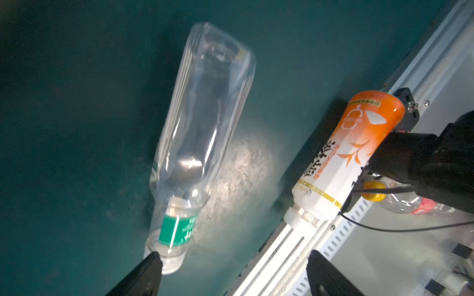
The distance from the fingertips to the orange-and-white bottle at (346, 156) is seven inches.
